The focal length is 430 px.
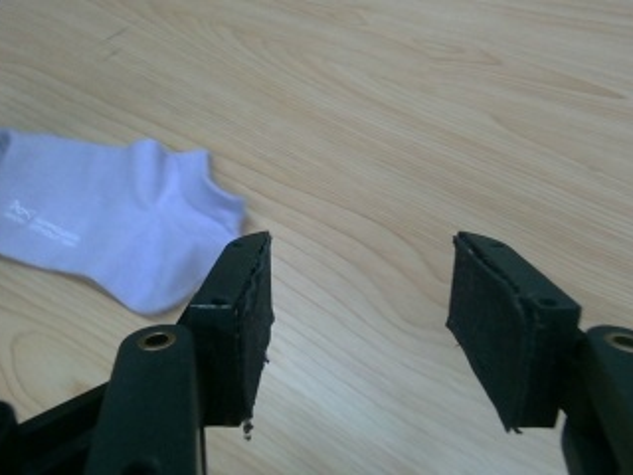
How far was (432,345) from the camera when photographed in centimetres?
16.9

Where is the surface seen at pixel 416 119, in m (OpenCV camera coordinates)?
(0.057, -0.067, 0.243)

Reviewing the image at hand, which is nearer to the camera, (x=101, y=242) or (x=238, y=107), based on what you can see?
(x=101, y=242)

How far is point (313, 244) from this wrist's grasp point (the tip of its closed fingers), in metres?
0.091

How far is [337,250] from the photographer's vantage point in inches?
7.84

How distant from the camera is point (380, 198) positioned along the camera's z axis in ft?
0.700

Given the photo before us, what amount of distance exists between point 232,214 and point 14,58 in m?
0.256

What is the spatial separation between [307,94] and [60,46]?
209 millimetres

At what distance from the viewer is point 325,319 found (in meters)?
0.180

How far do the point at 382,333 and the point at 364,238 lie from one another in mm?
47

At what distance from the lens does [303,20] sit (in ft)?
1.036

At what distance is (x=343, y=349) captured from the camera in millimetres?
172

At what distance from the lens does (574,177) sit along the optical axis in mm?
208

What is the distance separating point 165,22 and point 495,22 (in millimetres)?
245

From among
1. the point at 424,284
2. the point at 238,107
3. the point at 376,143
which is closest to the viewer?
the point at 424,284

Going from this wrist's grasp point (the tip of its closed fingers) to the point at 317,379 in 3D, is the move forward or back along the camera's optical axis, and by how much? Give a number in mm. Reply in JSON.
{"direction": "forward", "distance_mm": 54}

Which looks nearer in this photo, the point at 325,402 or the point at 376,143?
the point at 325,402

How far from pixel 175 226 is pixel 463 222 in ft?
0.450

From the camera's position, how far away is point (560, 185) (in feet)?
0.677

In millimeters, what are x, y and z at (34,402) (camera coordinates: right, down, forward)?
(-112, 66, 173)

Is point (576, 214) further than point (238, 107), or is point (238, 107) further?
point (238, 107)

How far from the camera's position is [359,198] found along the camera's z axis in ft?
0.705

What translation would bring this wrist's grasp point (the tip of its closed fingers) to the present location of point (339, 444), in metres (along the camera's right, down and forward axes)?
(-0.003, 0.067, 0.040)

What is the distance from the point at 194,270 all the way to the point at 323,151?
0.096 meters

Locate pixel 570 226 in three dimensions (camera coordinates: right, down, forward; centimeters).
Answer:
(11.6, -0.5, 19.2)

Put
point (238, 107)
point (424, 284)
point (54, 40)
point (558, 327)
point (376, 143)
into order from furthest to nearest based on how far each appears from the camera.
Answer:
1. point (54, 40)
2. point (238, 107)
3. point (376, 143)
4. point (424, 284)
5. point (558, 327)

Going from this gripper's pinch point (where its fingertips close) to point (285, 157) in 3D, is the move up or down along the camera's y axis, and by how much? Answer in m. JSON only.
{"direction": "up", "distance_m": 0.050}
